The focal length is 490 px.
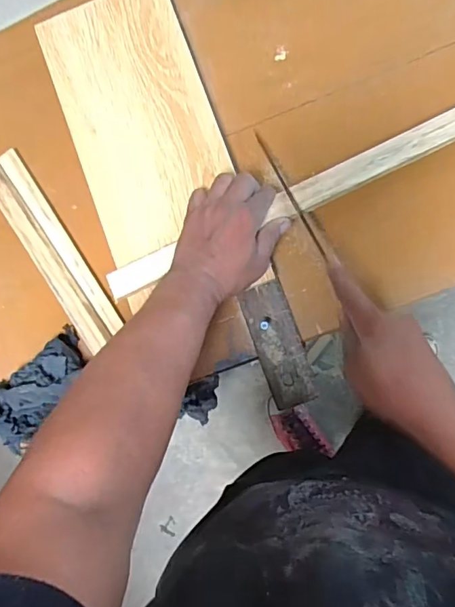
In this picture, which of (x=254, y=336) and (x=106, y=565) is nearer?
(x=106, y=565)

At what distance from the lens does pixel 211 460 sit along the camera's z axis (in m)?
1.311

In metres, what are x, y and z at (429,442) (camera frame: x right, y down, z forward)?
(0.147, 0.101, 0.352)

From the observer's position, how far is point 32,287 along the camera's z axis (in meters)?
0.591

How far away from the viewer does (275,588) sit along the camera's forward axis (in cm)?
24.6

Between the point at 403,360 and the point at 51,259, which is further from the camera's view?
the point at 51,259

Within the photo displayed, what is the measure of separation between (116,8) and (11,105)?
6.72 inches

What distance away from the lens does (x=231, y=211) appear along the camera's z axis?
454 millimetres

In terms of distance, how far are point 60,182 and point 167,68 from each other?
181 millimetres

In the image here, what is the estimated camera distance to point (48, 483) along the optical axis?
0.245 meters

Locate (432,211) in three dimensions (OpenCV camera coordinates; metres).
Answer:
(0.218, -0.098, 0.522)

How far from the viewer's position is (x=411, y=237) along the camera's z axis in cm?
52.5

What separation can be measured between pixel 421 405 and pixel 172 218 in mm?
313

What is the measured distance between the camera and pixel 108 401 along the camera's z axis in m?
0.286

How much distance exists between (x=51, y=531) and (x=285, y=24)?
0.567 m

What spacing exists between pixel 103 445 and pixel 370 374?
0.706ft

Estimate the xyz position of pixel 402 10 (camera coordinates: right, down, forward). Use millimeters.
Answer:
(194, -324, 552)

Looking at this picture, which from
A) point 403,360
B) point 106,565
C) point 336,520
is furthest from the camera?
point 403,360

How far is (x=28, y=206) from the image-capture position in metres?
0.564

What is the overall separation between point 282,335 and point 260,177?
18.0 cm

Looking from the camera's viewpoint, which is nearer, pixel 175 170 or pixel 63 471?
pixel 63 471

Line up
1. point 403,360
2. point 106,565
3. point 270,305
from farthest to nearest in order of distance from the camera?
point 270,305, point 403,360, point 106,565

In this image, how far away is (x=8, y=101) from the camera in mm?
598
